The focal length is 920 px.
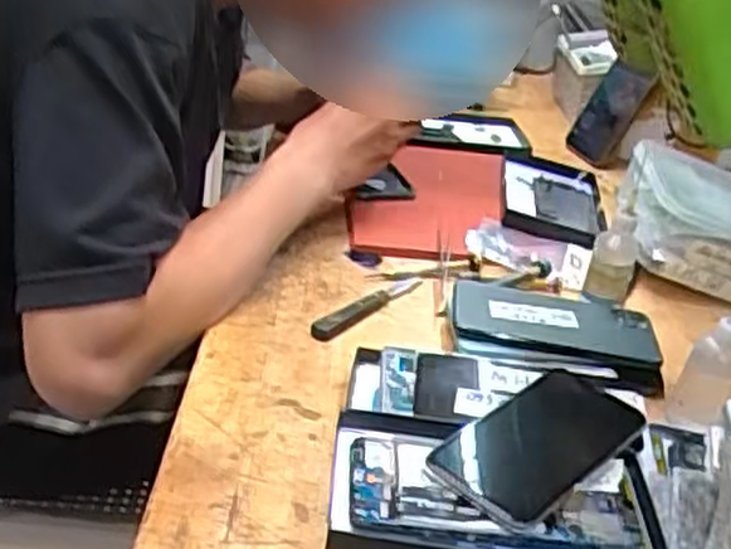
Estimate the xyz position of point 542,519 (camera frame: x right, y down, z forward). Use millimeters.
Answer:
(92, 127, 472)

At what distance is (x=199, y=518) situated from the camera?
0.490 m

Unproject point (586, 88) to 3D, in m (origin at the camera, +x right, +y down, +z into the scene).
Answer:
(0.272, -0.228, 1.142)

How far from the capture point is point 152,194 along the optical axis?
0.606 meters

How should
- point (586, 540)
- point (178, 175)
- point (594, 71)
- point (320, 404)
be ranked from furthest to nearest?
point (594, 71)
point (178, 175)
point (320, 404)
point (586, 540)

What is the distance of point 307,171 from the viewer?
717 millimetres

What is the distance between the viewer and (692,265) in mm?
771

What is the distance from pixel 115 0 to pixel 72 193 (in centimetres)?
12.2

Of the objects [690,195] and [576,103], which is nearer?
[690,195]

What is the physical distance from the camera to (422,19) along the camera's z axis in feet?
3.639

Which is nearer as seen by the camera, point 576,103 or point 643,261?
point 643,261

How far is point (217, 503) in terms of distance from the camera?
1.647 ft

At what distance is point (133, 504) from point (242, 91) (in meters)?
0.426

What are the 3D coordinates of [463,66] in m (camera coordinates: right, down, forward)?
(0.129, -0.273, 1.221)

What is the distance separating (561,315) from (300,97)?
338 millimetres

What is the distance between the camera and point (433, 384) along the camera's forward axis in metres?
0.577

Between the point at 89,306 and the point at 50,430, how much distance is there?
0.248m

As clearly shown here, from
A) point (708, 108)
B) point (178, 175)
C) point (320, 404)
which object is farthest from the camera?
point (178, 175)

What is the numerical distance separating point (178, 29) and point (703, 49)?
36.0 centimetres

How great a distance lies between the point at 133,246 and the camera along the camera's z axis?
574 mm

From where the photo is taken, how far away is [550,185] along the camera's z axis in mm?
939

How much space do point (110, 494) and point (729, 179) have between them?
65.9cm

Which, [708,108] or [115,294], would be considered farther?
[115,294]
